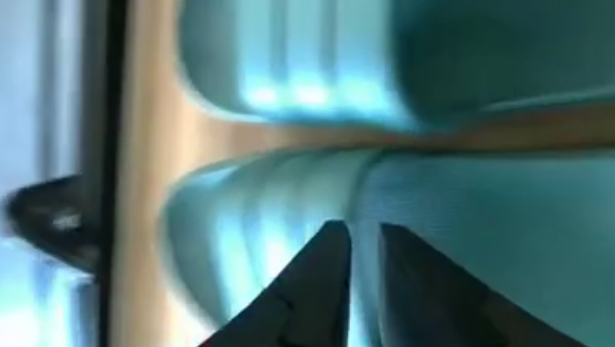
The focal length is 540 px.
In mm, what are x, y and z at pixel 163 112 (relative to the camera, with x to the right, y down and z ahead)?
(-79, -34, 296)

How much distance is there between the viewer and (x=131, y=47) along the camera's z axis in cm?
30.2

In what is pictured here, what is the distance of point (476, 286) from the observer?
2.98 inches

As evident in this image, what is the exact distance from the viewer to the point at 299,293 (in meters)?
0.073

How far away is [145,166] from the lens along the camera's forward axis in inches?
12.21

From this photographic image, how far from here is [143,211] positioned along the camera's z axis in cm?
31.5

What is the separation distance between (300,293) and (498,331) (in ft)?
0.084

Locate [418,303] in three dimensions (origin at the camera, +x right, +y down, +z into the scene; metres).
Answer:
(0.015, 0.018, 0.075)

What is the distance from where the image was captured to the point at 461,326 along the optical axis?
65 millimetres

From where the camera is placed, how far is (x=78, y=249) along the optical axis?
325 millimetres

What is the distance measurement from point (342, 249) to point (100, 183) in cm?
25.9

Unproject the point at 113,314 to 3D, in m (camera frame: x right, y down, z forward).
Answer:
(-0.120, 0.087, 0.338)

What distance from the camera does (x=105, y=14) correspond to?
295mm

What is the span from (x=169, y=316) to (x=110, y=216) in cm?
6.9

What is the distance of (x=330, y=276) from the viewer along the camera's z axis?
0.079m
